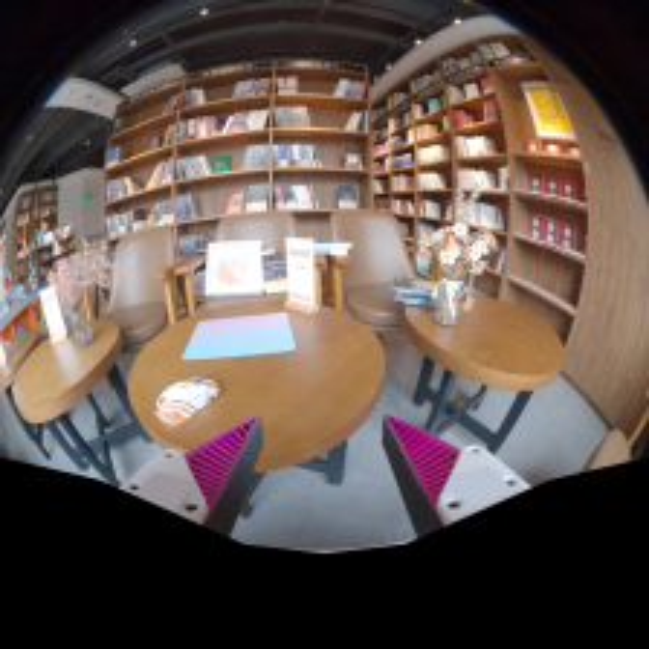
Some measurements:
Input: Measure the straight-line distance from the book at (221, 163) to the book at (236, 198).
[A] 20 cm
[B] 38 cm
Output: B
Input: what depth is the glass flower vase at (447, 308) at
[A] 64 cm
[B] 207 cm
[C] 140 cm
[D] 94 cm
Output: A
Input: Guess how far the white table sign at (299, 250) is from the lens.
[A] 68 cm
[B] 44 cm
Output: A
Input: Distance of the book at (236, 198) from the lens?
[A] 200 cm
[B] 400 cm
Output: A
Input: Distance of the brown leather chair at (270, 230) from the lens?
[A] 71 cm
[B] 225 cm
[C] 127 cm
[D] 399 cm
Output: C
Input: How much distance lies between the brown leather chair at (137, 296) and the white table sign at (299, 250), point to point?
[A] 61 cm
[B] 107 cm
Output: B
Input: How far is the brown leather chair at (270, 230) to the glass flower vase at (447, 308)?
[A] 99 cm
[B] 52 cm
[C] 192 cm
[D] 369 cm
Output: A
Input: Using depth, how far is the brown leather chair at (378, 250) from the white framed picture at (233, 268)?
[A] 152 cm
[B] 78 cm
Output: B
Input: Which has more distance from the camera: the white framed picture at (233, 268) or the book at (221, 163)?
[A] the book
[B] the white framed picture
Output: A
